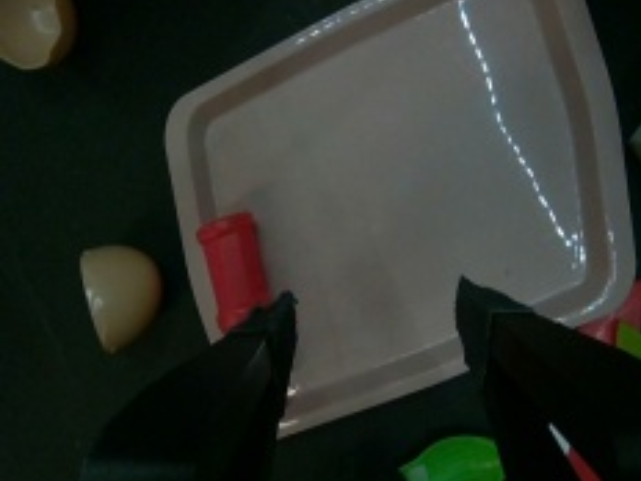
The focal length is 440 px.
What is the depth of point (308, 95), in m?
0.23
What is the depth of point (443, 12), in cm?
22.0
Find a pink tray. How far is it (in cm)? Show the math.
Pixel: (415, 139)
Endpoints: (188, 274), (612, 99)
Size in the image = √((612 - 188)² + (274 - 99)²) = 459 px
Actual size ≈ 22.2 cm
Depth = focal length × actual size / size in the image = 440 × 22.2 / 459 = 21.3 cm
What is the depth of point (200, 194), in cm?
23.2
